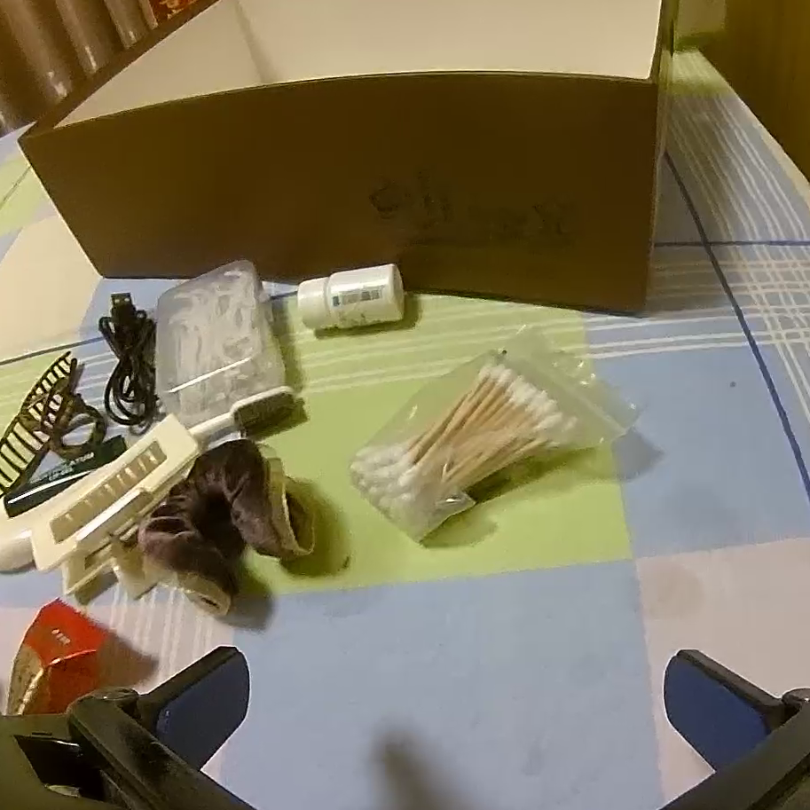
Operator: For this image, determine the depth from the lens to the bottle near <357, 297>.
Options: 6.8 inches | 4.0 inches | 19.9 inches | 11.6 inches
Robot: 11.6 inches
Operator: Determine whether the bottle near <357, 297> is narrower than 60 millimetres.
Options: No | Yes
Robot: Yes
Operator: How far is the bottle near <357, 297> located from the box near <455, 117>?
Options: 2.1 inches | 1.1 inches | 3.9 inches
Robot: 3.9 inches
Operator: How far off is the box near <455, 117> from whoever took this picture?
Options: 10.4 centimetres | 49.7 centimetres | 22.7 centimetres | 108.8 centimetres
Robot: 22.7 centimetres
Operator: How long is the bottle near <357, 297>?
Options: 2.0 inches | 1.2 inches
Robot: 2.0 inches
